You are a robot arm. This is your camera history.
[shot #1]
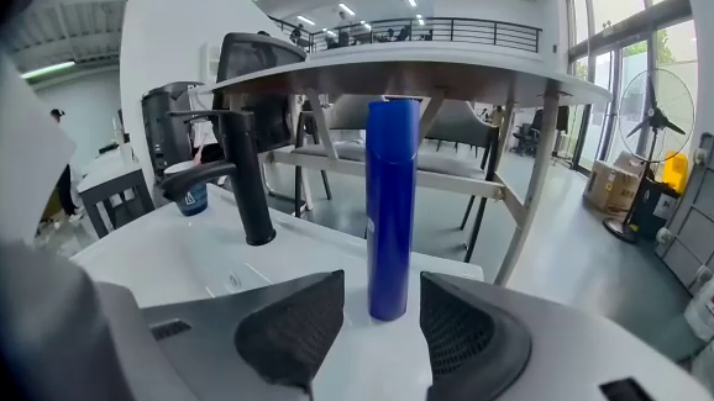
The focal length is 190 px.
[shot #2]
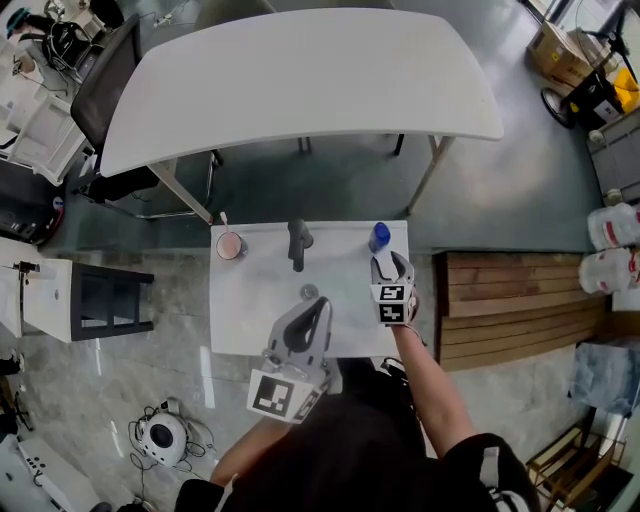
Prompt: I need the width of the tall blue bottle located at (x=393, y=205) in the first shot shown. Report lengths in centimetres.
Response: 2.8 centimetres

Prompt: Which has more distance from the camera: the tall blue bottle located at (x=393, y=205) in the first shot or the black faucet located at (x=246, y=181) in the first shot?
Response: The black faucet

